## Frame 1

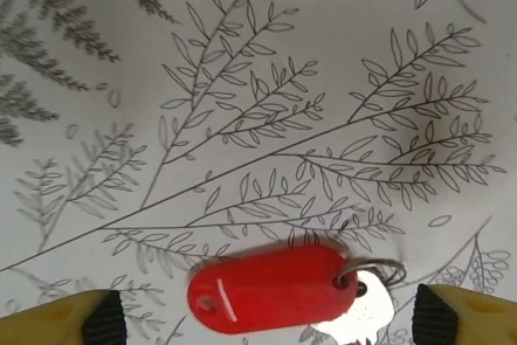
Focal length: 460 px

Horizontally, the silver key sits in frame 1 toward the right.
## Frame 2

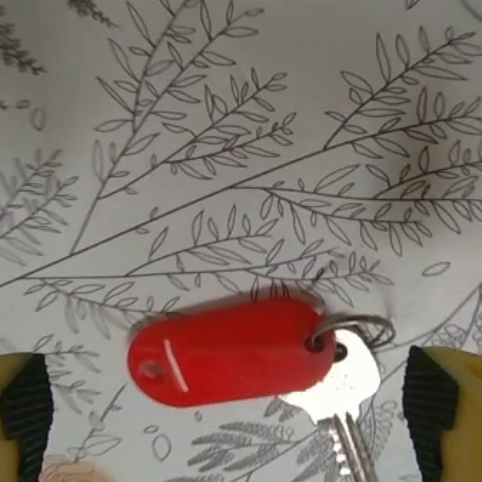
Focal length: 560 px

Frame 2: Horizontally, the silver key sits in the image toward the right.
